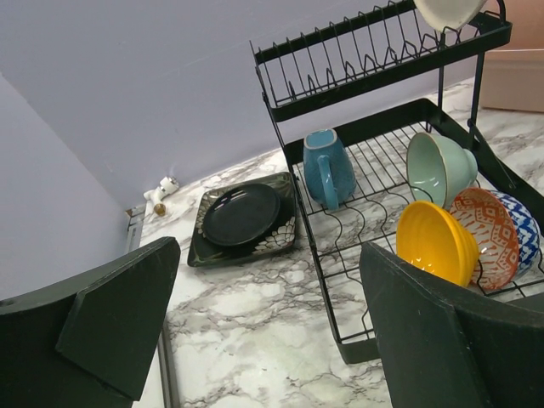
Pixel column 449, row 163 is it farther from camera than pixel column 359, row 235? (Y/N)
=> N.
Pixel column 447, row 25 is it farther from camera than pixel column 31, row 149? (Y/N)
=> N.
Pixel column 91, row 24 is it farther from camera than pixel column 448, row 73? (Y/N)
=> N.
